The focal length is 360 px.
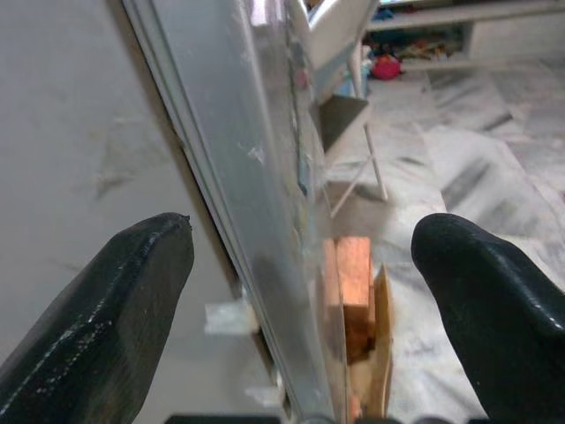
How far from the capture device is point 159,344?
0.081 m

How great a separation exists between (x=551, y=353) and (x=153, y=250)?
83mm

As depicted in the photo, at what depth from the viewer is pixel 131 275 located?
67mm

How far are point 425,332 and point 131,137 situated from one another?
91.5 centimetres

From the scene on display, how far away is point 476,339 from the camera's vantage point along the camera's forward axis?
0.072 metres

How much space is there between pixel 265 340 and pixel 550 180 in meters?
1.365

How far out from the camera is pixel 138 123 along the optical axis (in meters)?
0.153

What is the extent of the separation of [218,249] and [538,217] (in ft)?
4.038

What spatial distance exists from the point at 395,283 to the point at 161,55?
983 mm

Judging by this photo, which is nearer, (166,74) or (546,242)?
(166,74)

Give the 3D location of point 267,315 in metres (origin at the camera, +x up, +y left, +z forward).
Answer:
(-0.064, 0.010, 0.222)

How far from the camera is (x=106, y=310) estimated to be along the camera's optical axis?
60mm

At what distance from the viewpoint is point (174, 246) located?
0.088 m

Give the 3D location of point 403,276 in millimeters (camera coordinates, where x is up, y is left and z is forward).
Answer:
(-183, -340, 1021)

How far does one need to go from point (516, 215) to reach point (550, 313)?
1.264 metres

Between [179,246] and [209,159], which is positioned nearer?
[179,246]

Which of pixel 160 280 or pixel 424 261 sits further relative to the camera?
pixel 424 261

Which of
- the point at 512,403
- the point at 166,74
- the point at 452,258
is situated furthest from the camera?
the point at 166,74

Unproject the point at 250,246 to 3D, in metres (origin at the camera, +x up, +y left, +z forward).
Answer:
(-0.018, 0.017, 0.185)

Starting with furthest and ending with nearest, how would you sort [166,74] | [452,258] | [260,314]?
1. [260,314]
2. [166,74]
3. [452,258]

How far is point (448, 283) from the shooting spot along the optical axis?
0.276 feet

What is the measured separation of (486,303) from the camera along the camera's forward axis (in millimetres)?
70

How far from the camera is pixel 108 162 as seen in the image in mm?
163
